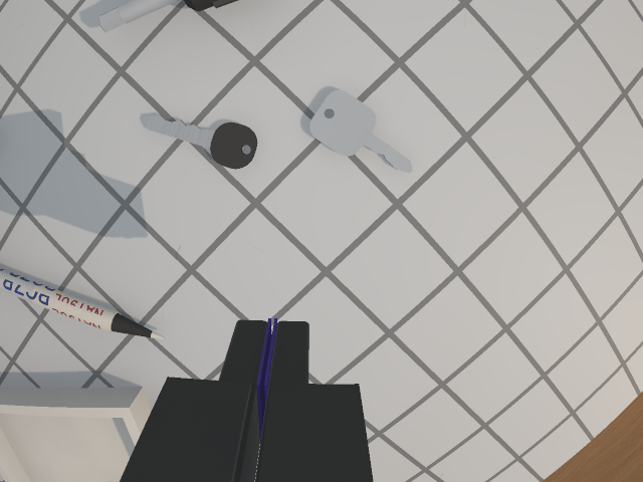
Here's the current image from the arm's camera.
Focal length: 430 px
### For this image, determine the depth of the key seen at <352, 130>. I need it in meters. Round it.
Approximately 0.17 meters

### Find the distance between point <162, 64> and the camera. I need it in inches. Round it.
Approximately 6 inches

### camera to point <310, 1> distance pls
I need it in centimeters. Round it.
Approximately 16 centimeters

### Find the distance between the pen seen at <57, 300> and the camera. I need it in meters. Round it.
Approximately 0.18 meters

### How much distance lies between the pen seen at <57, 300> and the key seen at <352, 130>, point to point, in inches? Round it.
Approximately 6 inches

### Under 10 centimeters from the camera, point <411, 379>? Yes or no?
No

